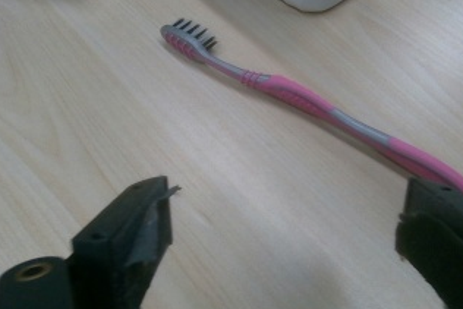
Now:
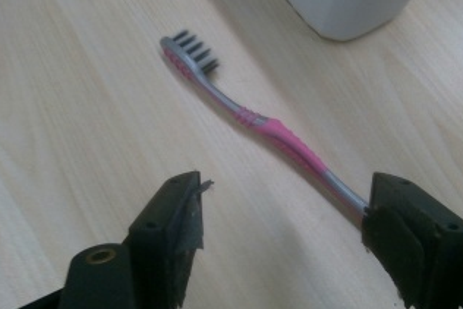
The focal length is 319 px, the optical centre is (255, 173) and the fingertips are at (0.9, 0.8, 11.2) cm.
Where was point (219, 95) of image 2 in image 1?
[222, 64]
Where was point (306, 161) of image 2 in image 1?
[314, 104]
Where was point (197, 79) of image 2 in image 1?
[199, 54]
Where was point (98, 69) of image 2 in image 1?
[107, 62]
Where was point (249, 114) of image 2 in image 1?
[252, 75]
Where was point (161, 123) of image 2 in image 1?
[173, 97]
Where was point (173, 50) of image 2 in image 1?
[174, 33]
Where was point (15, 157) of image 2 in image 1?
[39, 145]
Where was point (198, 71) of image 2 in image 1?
[200, 46]
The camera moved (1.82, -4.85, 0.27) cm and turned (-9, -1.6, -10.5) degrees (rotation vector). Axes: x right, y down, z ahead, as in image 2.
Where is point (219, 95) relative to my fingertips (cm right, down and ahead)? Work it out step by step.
In image 1: (222, 64)
Lens distortion: small
With the camera's turn undone = (222, 64) rotated by (9, 1.6, 10.5) degrees = (256, 1)
Parallax in y = 1 − 95 = -94 px
Pixels from centre = 1 − 173 = -172 px
Depth = (focal length × move down − pixels from centre × move ahead) / parallax = (319 × (-4.85) − (-172) × 0.27) / (-94) = (-1547.15 − (-46.44)) / (-94) = -1500.71 / (-94) = 16.0 cm
Right of the camera = (x − centre x) × depth / focal length = (219 − 255) × 16.0 / 319 = -1.8 cm
Down from the camera = (y − centre y) × depth / focal length = (95 − 173) × 16.0 / 319 = -3.9 cm
From the fingertips = (right, down, depth) − fingertips = (-1.8, -3.9, 16.0) − (0.9, 0.8, 11.2) = (-2.7, -4.7, 4.8) cm
Between the fingers? no
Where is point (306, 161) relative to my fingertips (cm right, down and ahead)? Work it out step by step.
In image 1: (314, 104)
Lens distortion: small
With the camera's turn undone = (314, 104) rotated by (9, 1.6, 10.5) degrees = (343, 63)
Parallax in y = 63 − 161 = -98 px
Pixels from centre = 63 − 173 = -110 px
Depth = (focal length × move down − pixels from centre × move ahead) / parallax = (319 × (-4.85) − (-110) × 0.27) / (-98) = (-1547.15 − (-29.7)) / (-98) = -1517.45 / (-98) = 15.5 cm
Right of the camera = (x − centre x) × depth / focal length = (306 − 255) × 15.5 / 319 = 2.5 cm
Down from the camera = (y − centre y) × depth / focal length = (161 − 173) × 15.5 / 319 = -0.6 cm
From the fingertips = (right, down, depth) − fingertips = (2.5, -0.6, 15.5) − (0.9, 0.8, 11.2) = (1.6, -1.4, 4.3) cm
Between the fingers? no
